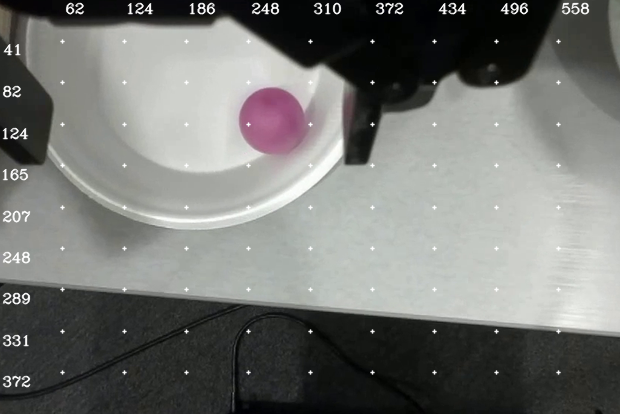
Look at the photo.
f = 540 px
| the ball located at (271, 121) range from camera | 31.8 cm |
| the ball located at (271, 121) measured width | 4.1 cm |
